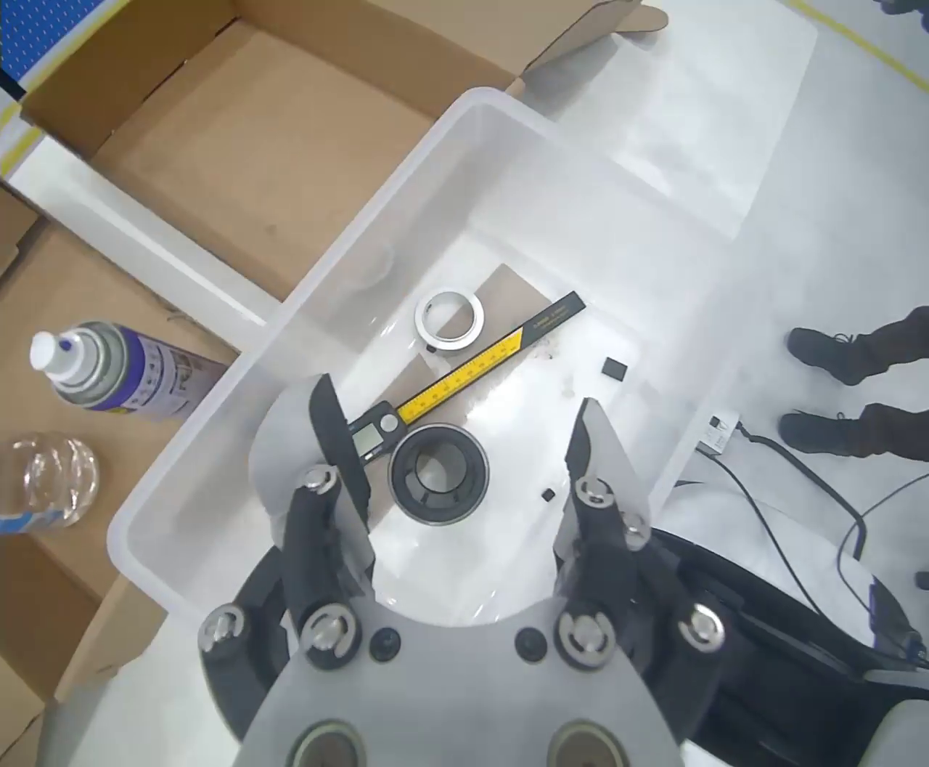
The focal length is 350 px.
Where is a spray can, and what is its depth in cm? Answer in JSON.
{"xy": [98, 366], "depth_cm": 14.7}
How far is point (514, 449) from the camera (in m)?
0.248
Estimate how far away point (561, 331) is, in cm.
26.1
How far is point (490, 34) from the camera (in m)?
0.228
